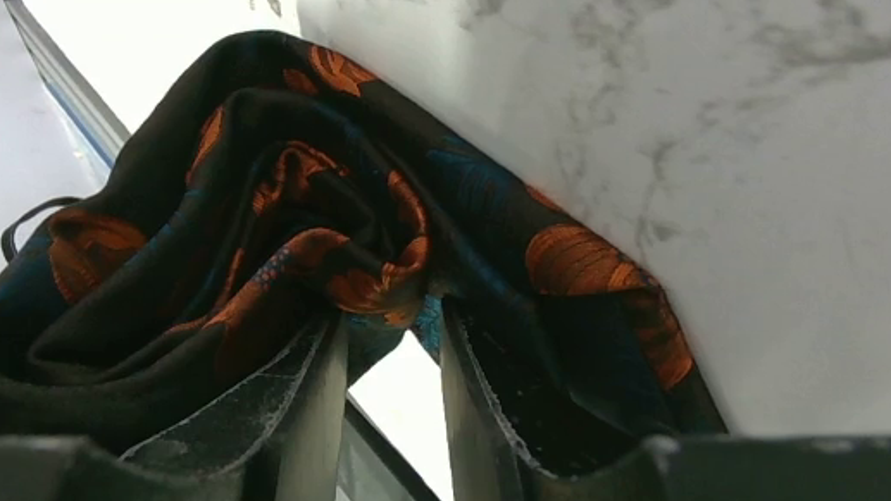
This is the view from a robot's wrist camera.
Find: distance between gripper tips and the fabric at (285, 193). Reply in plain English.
From the end effector fingertips to the fabric it is 0.037 m.

